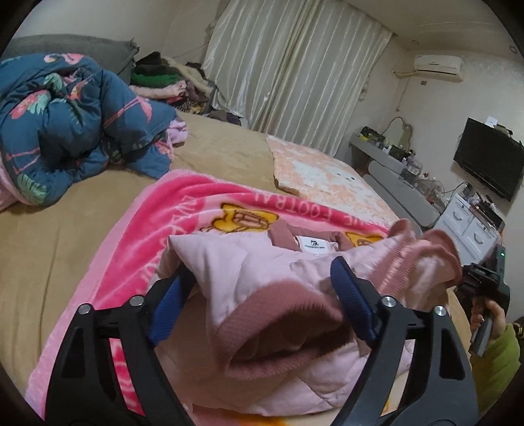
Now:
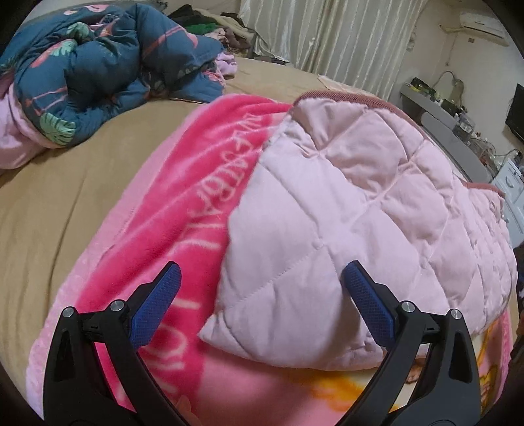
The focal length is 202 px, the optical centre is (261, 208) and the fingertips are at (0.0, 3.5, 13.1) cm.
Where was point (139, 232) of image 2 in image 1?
[104, 301]
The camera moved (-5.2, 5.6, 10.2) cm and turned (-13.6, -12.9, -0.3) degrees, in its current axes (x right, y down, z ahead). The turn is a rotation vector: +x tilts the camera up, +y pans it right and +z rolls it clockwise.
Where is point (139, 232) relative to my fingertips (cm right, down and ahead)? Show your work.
Match in image 1: (104, 301)
Lens distortion: too large to triangulate
Estimated depth ≈ 18.2 cm
Right of the camera ≈ -12.8 cm
Down from the camera ≈ 2.5 cm
Offset = (right, down, depth) - fingertips = (-12.8, 2.5, 18.2) - (0.0, 3.5, 13.1) = (-12.8, -1.0, 5.1) cm
Between the fingers? no
